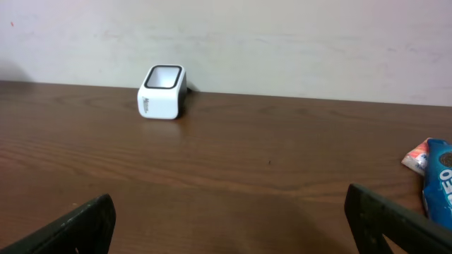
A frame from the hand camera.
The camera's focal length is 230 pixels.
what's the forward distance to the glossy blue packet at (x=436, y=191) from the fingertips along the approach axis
15.9 cm
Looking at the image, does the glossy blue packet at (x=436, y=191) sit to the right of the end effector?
yes
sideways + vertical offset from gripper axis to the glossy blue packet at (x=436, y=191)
27.0 cm to the right, then 12.5 cm down
